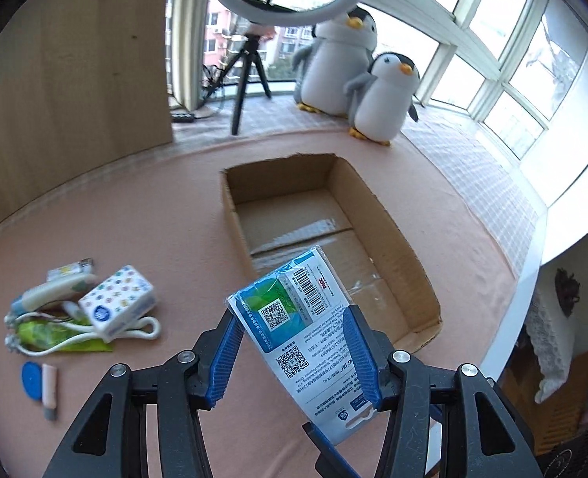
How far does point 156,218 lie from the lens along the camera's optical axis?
282 mm

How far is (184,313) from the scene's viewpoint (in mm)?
229

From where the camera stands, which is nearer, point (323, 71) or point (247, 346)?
point (247, 346)

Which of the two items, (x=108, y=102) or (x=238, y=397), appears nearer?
(x=238, y=397)

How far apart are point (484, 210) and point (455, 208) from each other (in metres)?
0.154

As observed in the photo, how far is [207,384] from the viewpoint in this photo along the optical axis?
0.212ft

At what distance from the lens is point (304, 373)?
0.348ft

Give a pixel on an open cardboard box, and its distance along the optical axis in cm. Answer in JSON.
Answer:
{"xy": [390, 221], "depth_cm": 27.1}

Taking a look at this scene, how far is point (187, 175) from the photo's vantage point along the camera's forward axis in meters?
0.332

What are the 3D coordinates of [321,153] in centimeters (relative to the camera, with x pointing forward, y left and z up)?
(30.9, -3.7, 11.4)

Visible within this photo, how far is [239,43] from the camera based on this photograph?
0.362 metres

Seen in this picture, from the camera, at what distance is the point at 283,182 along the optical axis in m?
0.317

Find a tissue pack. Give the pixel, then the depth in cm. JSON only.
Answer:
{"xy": [117, 300], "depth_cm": 18.1}

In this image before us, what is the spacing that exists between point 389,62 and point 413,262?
37.9cm

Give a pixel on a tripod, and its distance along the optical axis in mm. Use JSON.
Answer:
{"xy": [248, 76], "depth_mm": 359}

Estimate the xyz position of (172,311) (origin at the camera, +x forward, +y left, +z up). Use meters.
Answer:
(0.227, 0.130, -0.076)

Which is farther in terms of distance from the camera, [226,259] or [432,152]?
[432,152]

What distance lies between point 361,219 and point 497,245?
40.6 centimetres

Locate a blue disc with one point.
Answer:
(32, 375)

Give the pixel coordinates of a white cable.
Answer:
(143, 327)

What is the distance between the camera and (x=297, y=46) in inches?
17.61

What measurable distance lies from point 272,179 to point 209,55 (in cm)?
34.2

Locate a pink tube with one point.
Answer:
(49,386)
